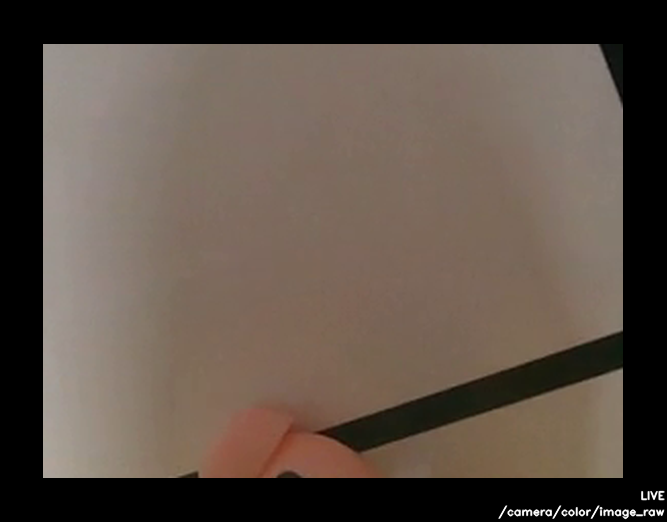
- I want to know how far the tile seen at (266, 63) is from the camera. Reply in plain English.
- I'd say 9 centimetres.
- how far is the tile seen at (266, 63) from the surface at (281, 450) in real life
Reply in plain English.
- My estimate is 4 centimetres.
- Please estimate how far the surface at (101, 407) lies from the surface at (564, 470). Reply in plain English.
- My estimate is 6 centimetres.
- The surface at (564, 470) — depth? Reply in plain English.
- Somewhere near 9 centimetres.
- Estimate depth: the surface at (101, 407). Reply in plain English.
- About 10 centimetres from the camera.
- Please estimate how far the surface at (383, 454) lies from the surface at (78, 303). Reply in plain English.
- It comes to 4 centimetres.
